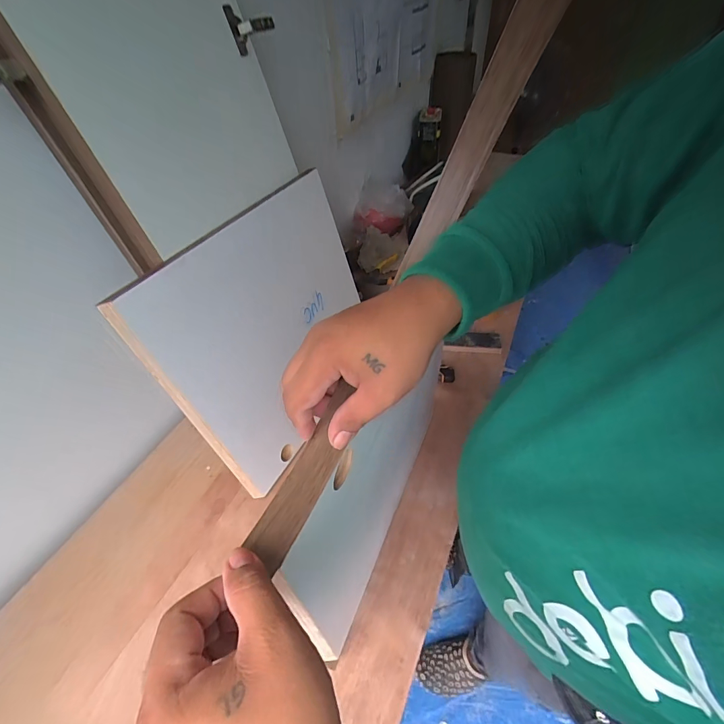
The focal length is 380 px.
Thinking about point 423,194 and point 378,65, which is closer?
point 378,65

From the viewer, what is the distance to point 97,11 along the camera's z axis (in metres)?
0.825

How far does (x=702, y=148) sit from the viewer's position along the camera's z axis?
21.6 centimetres

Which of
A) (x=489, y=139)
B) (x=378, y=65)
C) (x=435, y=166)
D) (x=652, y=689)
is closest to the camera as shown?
(x=652, y=689)

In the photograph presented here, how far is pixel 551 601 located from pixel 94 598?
27.70 inches

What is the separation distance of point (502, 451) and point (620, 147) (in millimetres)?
244

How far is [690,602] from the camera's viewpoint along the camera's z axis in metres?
0.171

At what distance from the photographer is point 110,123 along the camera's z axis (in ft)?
3.479

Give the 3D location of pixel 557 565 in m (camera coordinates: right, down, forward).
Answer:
(0.125, 0.130, 0.245)

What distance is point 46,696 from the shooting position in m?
0.533

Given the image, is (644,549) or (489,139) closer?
(644,549)

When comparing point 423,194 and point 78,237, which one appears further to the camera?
point 423,194

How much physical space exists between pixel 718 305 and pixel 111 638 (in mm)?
810

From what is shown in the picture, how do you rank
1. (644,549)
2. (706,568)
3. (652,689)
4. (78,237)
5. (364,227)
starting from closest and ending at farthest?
(706,568), (644,549), (652,689), (78,237), (364,227)

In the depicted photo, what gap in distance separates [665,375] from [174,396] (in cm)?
56.4

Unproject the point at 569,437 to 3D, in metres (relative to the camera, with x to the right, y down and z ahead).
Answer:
(0.132, 0.048, 0.245)

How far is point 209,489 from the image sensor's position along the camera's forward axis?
745 millimetres

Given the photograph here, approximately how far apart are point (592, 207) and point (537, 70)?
4.44 inches

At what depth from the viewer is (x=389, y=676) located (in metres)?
0.536

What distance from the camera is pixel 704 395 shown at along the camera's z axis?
0.568 ft

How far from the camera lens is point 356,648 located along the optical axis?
1.832 ft

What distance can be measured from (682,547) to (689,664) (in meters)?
0.052

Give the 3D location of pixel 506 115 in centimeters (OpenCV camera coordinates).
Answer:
(10.5, -18.0, 28.0)
